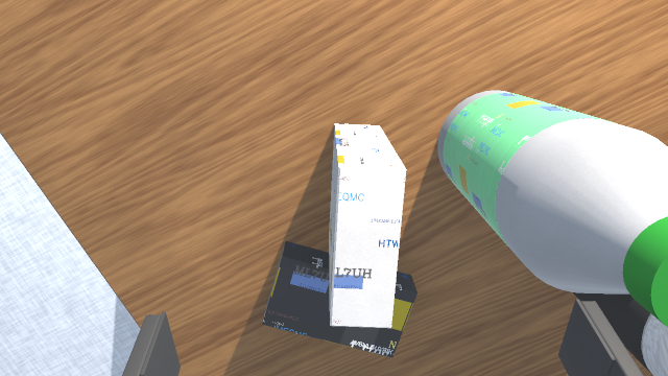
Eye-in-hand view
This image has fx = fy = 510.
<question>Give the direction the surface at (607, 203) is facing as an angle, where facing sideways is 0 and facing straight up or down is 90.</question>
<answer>28°</answer>
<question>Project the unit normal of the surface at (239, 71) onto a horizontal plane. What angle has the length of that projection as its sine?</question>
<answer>0°</answer>
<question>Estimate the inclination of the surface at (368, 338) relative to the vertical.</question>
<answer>90°</answer>
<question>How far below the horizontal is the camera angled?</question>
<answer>74°</answer>
